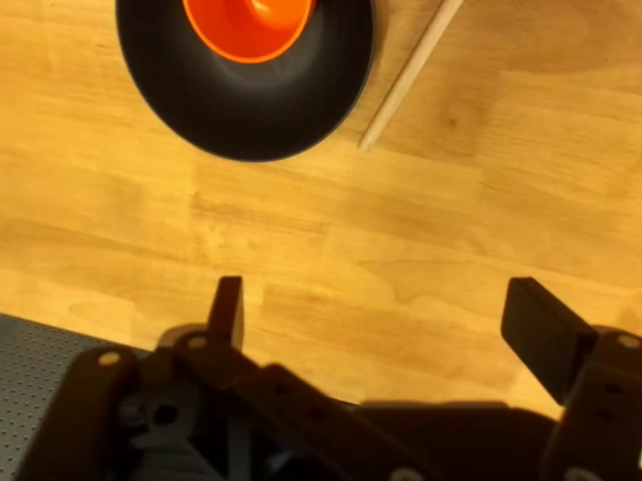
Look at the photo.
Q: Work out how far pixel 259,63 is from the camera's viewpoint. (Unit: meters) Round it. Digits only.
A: 0.38
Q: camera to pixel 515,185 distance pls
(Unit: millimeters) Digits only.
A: 409
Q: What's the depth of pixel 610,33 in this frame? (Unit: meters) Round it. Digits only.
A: 0.35
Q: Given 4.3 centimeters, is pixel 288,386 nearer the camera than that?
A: No.
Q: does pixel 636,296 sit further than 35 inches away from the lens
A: No.
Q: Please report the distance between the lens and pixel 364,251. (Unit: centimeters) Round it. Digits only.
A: 46
